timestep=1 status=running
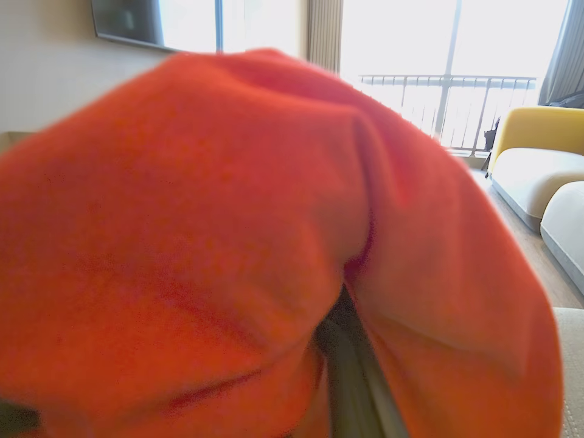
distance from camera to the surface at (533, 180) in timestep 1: 1.49 meters
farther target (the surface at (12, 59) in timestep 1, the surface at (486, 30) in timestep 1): the surface at (486, 30) in timestep 1
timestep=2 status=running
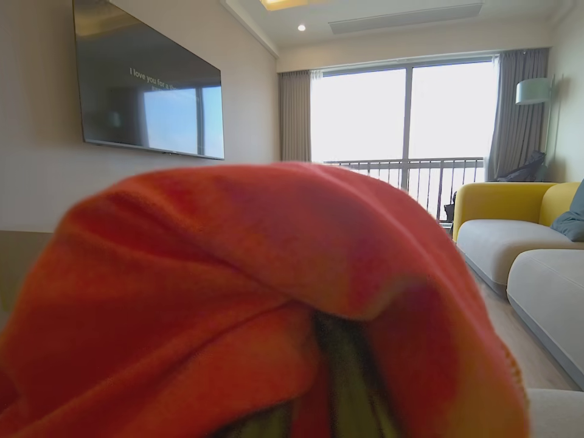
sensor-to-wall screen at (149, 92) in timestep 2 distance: 1.91 meters
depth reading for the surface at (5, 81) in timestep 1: 1.18 meters
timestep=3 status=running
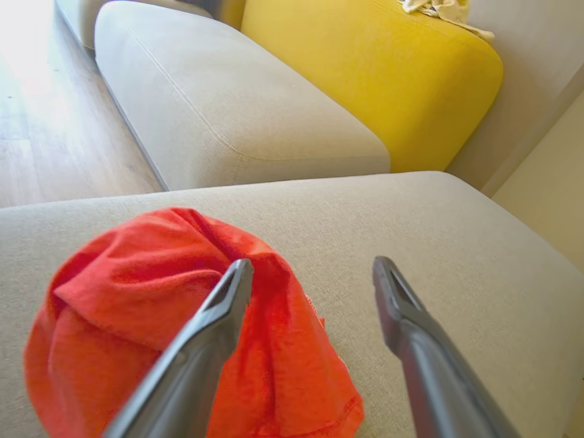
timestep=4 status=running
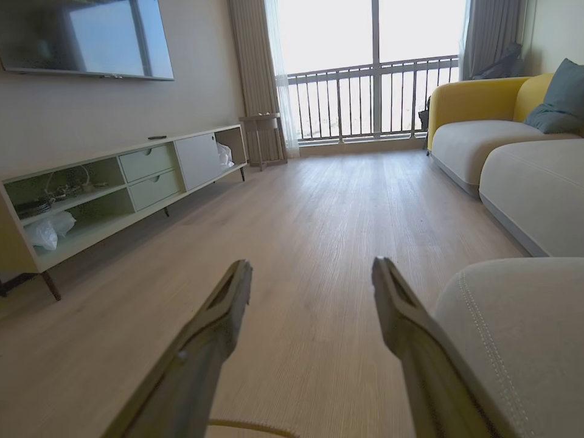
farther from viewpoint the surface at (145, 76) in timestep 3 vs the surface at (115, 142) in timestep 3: the surface at (115, 142) in timestep 3
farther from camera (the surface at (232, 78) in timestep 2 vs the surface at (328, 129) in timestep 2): the surface at (328, 129) in timestep 2
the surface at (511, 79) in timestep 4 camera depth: 2.23 meters
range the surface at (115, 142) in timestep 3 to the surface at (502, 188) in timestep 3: 1.39 meters
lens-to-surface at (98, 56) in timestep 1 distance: 1.48 meters
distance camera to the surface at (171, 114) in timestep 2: 2.08 meters
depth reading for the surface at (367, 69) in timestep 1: 3.64 meters
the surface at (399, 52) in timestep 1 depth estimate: 3.46 meters
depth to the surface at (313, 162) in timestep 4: 3.28 meters
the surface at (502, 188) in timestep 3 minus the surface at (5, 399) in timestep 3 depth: 0.86 meters
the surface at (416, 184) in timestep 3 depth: 0.64 meters
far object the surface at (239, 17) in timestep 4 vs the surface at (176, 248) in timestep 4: the surface at (239, 17) in timestep 4
